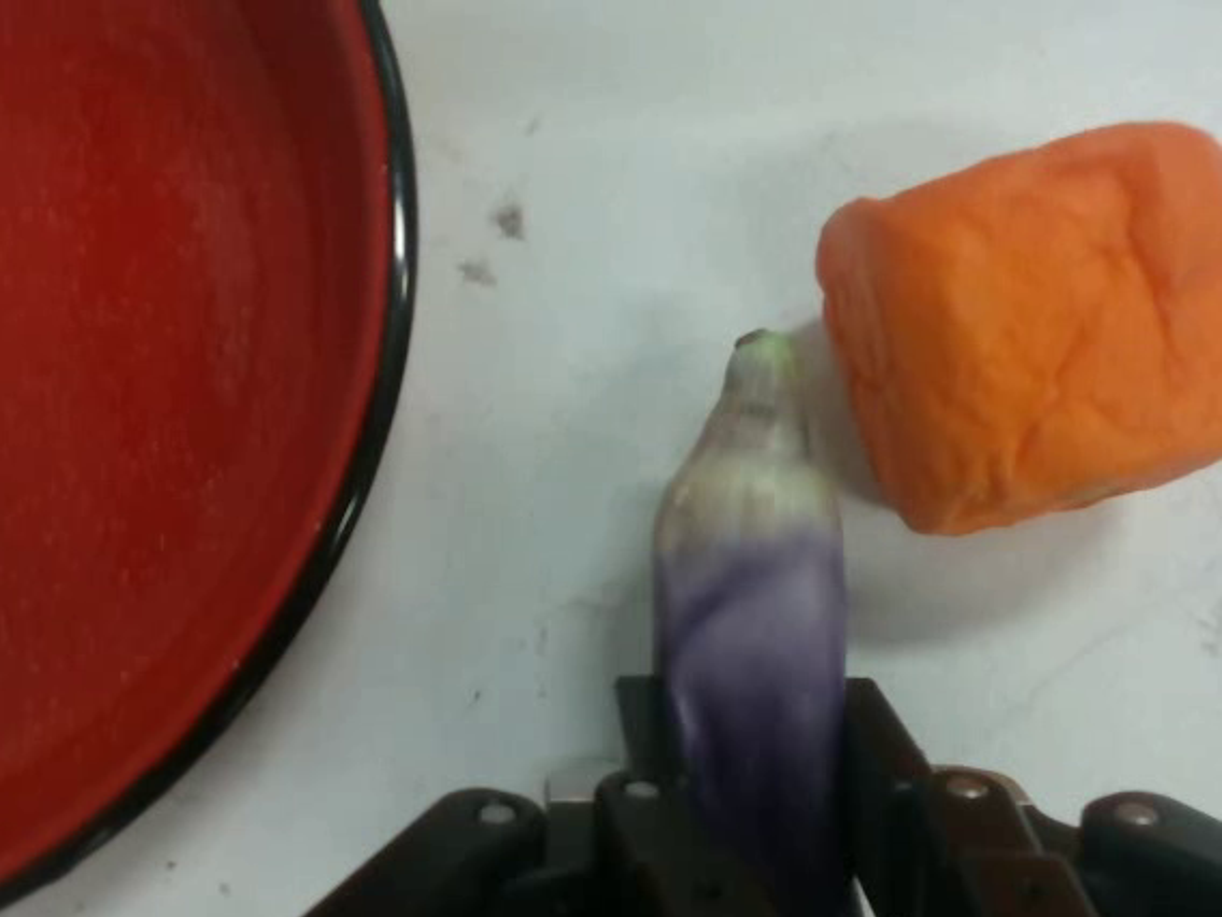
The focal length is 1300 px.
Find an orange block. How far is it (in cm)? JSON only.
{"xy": [1031, 323], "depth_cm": 16.3}
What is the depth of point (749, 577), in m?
0.165
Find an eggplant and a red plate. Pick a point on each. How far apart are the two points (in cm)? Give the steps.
Eggplant: pixel (760, 649), depth ≈ 16.4 cm
Red plate: pixel (80, 431), depth ≈ 23.6 cm
Offset across the image ≈ 11.5 cm
Depth offset = 23.6 − 16.4 = 7.2 cm
Distance = √(offset across the image² + depth offset²) = √(11.5² + 7.2²) = 13.6 cm
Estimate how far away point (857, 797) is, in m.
0.158
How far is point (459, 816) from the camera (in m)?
0.135
